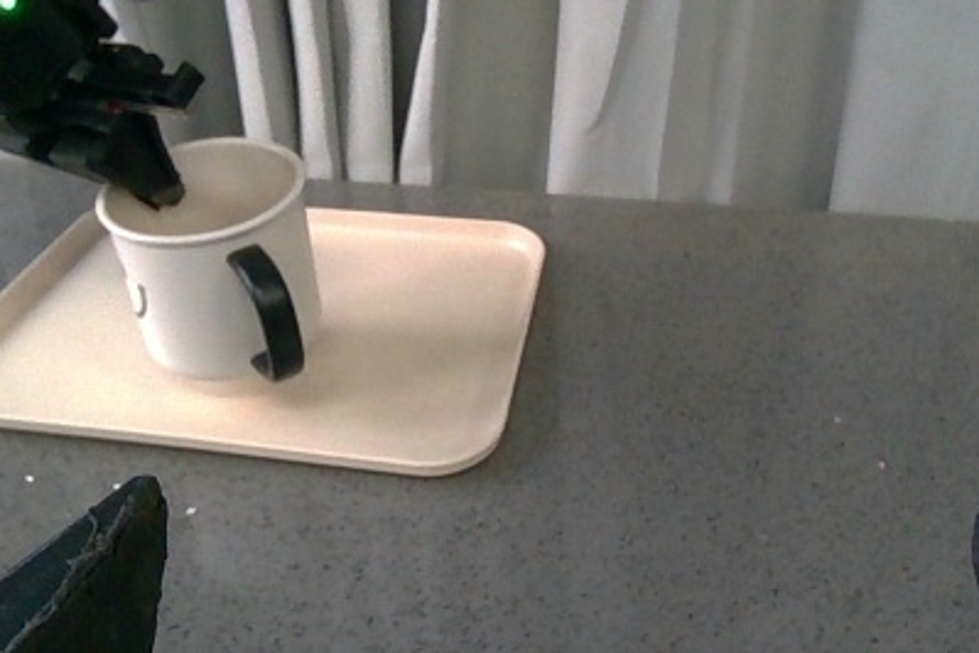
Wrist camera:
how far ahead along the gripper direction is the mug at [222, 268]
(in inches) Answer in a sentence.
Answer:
In the pointing direction, the distance still to close between the jaws and the mug at [222, 268] is 11.7 inches.
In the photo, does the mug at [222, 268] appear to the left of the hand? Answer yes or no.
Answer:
Yes
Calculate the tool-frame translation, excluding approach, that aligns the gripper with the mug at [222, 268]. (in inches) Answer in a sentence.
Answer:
To center the mug at [222, 268] on the tool axis, the gripper moves 5.0 inches to the left and 5.3 inches down.
